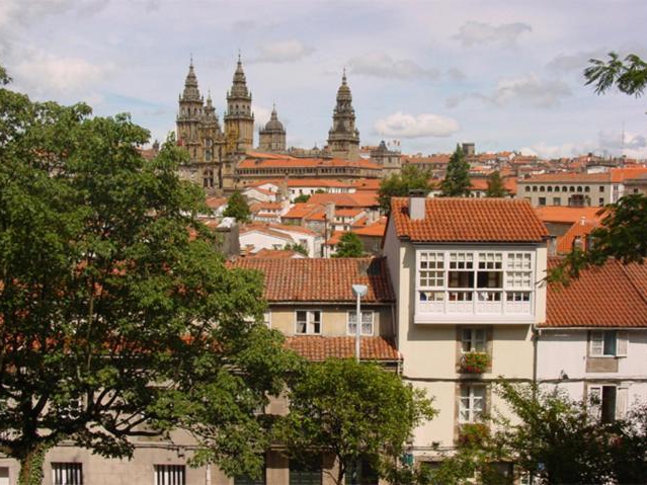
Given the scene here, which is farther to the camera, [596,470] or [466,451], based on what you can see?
[466,451]

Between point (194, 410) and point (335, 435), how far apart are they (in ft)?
12.4

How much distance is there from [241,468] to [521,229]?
10.5 m

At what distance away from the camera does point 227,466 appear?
15363mm

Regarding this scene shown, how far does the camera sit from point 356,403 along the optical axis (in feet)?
55.6

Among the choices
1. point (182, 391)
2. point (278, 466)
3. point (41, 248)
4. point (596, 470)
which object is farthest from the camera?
point (278, 466)

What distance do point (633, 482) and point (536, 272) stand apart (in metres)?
11.0

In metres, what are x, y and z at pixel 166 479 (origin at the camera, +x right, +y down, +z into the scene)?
(-4.44, 6.70, 21.08)

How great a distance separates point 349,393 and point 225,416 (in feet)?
9.81

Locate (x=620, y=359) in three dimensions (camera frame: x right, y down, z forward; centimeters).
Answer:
(852, 338, 2151)

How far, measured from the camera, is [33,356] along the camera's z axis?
1533cm

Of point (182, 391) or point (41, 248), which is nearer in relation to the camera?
point (41, 248)

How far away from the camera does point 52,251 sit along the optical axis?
13509 mm

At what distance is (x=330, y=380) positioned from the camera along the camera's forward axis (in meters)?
16.9

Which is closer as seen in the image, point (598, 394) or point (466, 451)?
point (466, 451)

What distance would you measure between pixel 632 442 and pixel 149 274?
30.6ft

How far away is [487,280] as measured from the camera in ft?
69.9

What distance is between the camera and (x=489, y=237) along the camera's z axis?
820 inches

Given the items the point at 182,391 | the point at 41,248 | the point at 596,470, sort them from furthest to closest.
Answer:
the point at 182,391 > the point at 41,248 > the point at 596,470

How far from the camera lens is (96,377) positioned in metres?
14.8

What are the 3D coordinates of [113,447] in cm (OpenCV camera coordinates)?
(-462, 451, 1643)

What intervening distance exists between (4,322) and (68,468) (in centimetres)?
803

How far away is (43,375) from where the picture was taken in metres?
15.5
